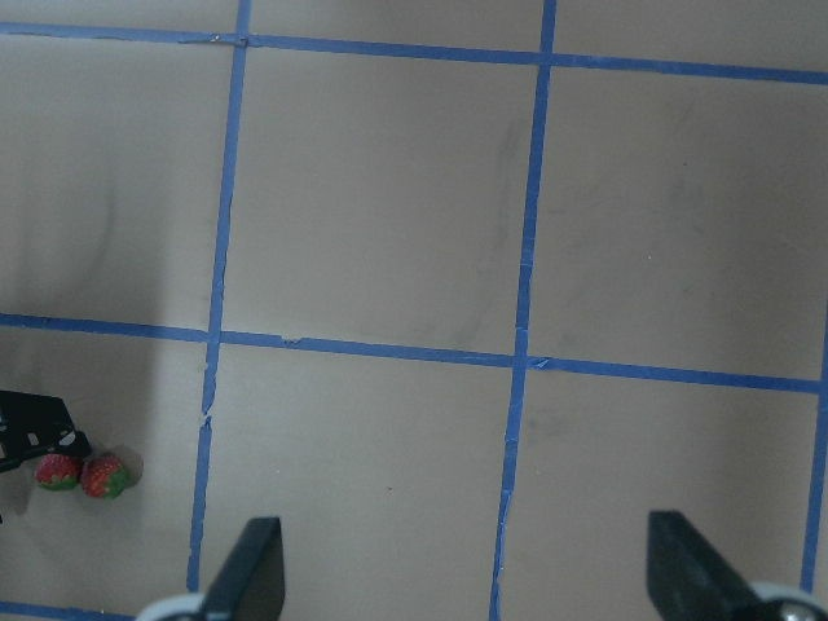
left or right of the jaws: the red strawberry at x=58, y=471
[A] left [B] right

[A]

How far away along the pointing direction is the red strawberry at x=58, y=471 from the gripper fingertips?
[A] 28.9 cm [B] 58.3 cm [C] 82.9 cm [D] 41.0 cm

[A]

